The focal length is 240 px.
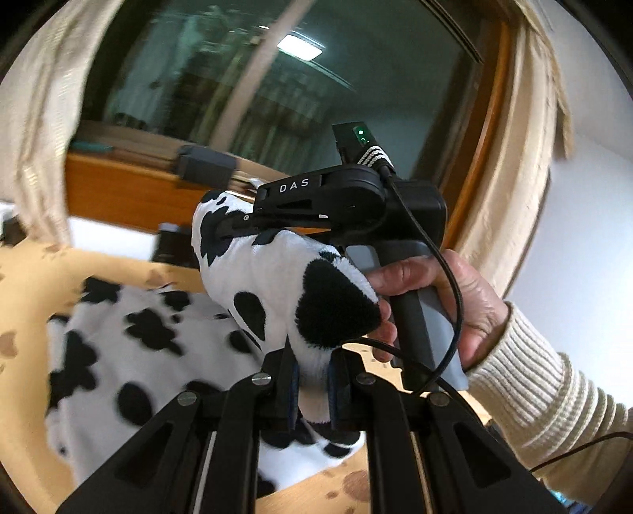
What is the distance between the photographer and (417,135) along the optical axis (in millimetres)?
893

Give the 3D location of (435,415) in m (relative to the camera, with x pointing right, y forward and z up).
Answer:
(0.038, 0.057, -0.045)

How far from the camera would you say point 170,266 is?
38.8 centimetres

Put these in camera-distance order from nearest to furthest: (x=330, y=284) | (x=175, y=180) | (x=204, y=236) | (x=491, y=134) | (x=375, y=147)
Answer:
(x=330, y=284) → (x=375, y=147) → (x=204, y=236) → (x=175, y=180) → (x=491, y=134)

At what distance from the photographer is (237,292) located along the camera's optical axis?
167 mm

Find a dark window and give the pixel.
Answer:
[276,80]

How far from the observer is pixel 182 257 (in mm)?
401

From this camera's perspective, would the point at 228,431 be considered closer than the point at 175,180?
Yes

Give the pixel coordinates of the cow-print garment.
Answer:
(276, 276)

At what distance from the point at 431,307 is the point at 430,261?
0.097 ft

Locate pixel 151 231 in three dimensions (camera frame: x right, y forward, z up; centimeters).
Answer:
(-29.2, 37.2, 6.6)

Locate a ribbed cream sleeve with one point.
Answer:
(546, 395)

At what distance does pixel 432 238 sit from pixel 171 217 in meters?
0.409

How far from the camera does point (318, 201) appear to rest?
0.486ft

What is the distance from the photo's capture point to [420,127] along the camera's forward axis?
34.57 inches

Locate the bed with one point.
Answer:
(35, 284)

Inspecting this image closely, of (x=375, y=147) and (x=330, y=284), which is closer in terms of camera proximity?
(x=330, y=284)

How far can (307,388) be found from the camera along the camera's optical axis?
0.099 m

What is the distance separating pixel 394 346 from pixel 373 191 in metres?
0.099

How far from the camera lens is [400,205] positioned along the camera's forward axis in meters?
0.139

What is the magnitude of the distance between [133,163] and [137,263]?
0.180 metres
